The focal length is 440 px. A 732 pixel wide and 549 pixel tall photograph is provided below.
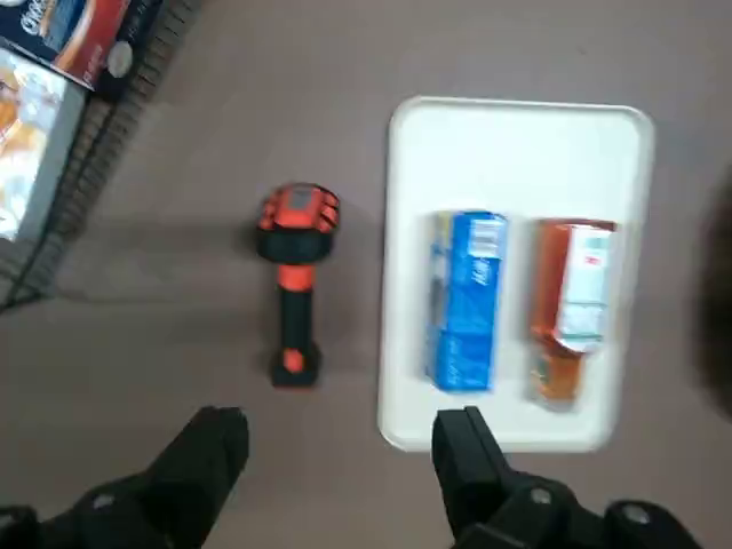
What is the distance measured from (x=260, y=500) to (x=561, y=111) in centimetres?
54.4

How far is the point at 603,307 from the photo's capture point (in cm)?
42.3

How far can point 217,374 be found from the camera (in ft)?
1.607

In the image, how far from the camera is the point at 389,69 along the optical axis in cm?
43.3

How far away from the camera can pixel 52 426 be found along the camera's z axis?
1.630 feet

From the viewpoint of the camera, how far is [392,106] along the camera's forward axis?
44.0 centimetres

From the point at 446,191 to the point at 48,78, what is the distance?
1.224ft

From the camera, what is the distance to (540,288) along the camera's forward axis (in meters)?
0.458

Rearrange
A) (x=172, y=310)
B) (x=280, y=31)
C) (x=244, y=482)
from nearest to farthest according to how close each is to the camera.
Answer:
(x=280, y=31) < (x=172, y=310) < (x=244, y=482)

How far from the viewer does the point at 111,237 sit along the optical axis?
18.06 inches

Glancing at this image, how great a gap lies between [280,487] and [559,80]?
1.767ft

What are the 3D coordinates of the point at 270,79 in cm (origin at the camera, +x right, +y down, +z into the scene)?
(-9.7, -19.6, 43.2)

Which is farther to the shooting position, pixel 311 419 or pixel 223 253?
pixel 311 419

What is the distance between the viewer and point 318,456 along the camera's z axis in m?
0.512

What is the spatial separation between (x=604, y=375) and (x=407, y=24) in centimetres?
43.1

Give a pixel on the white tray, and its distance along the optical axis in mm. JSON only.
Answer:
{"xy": [515, 430], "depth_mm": 512}

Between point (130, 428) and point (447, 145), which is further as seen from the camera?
point (130, 428)

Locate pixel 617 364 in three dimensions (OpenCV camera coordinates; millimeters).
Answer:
(281, 97, 499)
